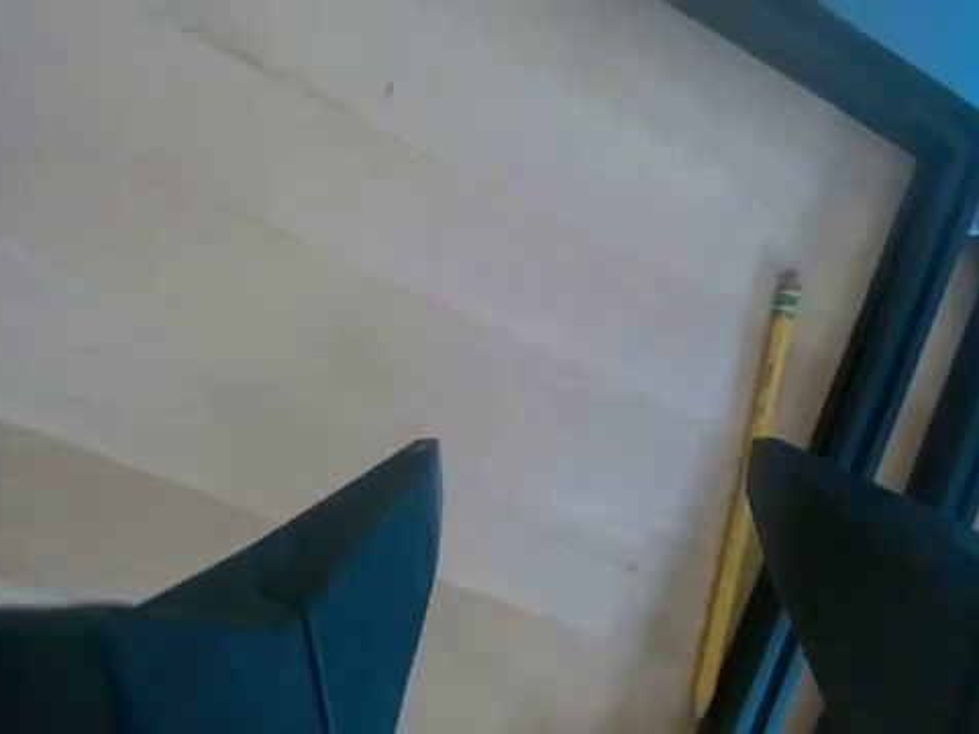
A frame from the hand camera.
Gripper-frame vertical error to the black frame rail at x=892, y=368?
down by 40 millimetres
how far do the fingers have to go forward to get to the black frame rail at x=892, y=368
160 millimetres
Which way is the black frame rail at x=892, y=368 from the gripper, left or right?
right
